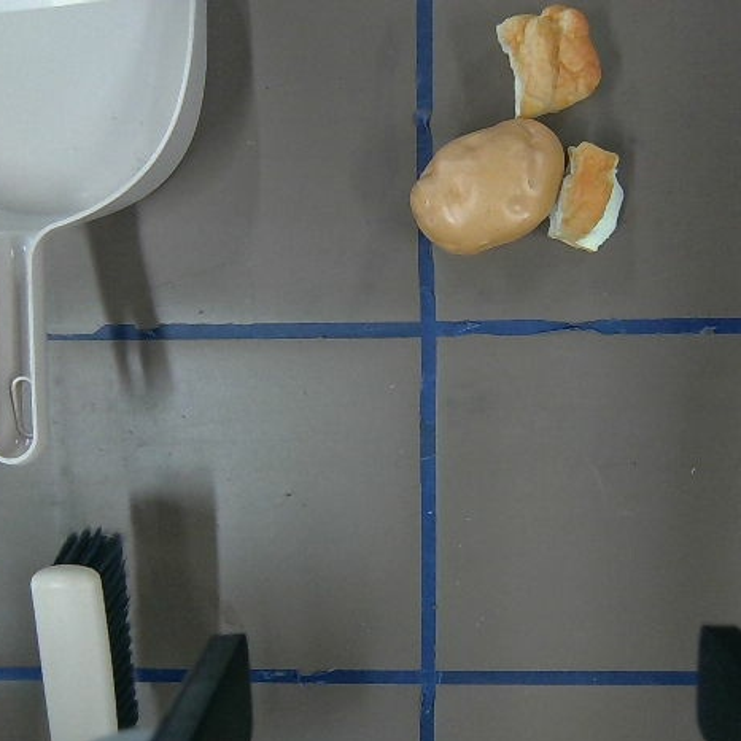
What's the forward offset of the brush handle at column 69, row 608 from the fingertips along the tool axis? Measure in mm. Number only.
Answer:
277
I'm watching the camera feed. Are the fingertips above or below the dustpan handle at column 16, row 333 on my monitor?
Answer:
Below.
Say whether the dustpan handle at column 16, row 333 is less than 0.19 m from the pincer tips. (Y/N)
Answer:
N.
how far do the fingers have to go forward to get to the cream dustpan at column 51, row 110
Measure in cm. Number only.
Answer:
32.5
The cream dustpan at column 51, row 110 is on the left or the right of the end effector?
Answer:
left
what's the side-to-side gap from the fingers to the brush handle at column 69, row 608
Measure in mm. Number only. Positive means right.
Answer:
-222
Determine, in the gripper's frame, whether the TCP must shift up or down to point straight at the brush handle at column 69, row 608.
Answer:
down
